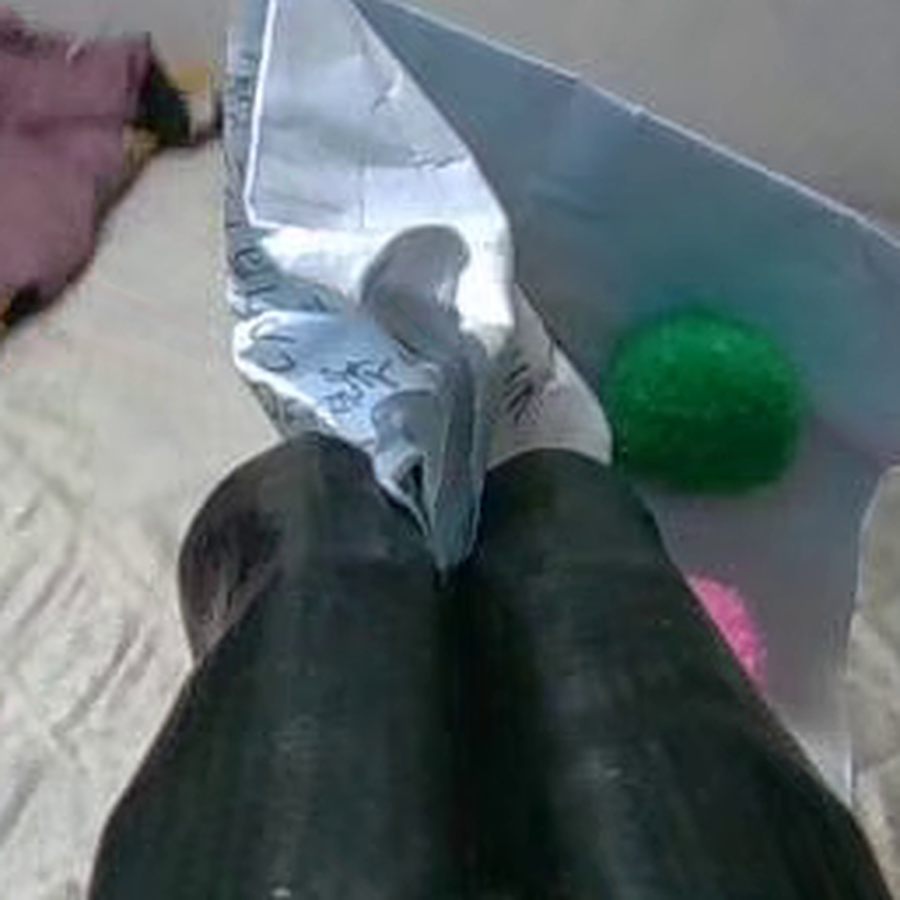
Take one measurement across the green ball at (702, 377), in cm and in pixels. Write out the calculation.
Physical size ≈ 1.8 cm
Opposite edges: (702, 309), (702, 495)
Size in the image = 495 - 309 = 186 px
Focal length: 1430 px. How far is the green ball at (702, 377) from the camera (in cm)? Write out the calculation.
Depth = focal length * physical size / size in the image = 1430 * 1.8 / 186 = 13.8 cm
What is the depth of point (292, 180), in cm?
10.2
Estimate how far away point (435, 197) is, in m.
0.10
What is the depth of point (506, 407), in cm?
9.6
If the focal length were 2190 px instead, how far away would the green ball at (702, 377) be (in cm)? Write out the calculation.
Depth = focal length * physical size / size in the image = 2190 * 1.8 / 186 = 21.2 cm
